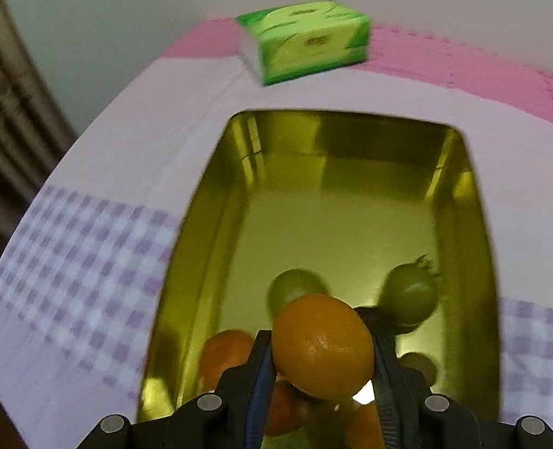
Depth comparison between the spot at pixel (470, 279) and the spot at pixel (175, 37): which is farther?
The spot at pixel (175, 37) is the more distant one.
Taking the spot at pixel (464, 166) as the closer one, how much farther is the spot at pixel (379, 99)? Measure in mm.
That's about 112 millimeters.
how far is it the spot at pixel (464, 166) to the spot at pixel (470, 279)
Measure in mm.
Close to 78 millimeters.
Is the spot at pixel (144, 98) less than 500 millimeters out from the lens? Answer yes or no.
yes
